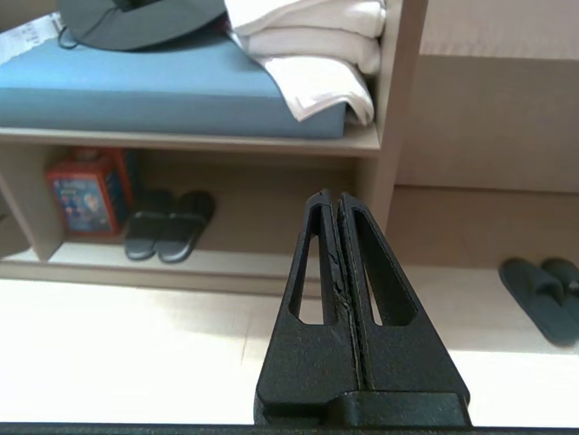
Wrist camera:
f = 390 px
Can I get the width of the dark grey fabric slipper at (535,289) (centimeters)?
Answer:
11 centimeters
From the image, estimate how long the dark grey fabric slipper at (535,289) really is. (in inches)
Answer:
10 inches
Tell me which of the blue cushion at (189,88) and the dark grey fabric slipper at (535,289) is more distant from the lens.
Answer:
the dark grey fabric slipper
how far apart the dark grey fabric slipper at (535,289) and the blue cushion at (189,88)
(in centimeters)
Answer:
91 centimeters
